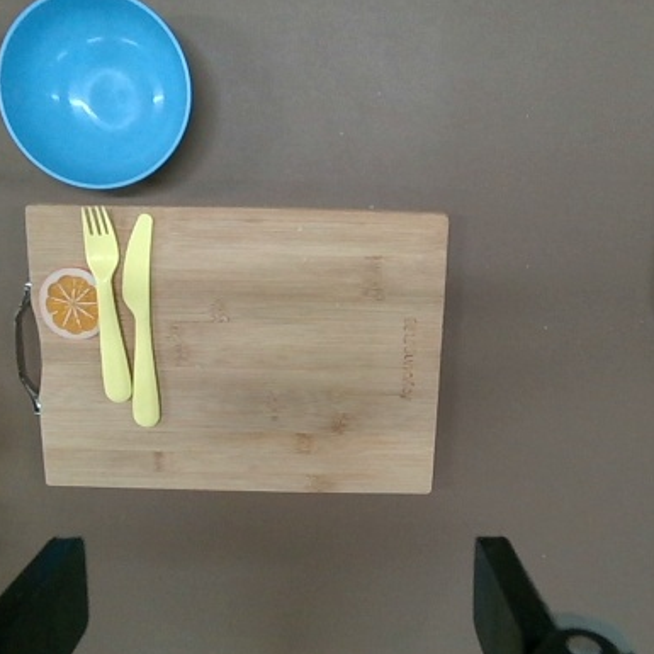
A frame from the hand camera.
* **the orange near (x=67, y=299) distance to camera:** 52.0 cm
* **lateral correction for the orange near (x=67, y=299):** left
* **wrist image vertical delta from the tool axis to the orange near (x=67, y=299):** up 3.3 cm
